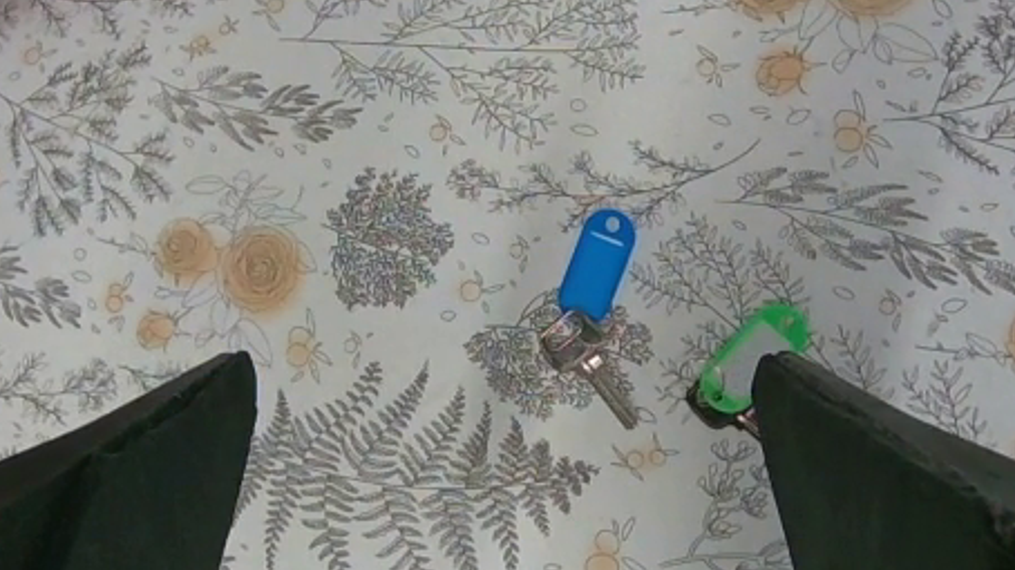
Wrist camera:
What depth would a depth sensor at the camera report for the blue plastic tag near 609,235 in mm?
348mm
Let me know whether the blue plastic tag near 609,235 exceeds 11mm in width. (yes/no)
yes
If you measured the blue plastic tag near 609,235 with a tape, what would you get along its longest side in mm?
42mm
Distance of the silver key near 571,340 from the lens in mm?
354mm
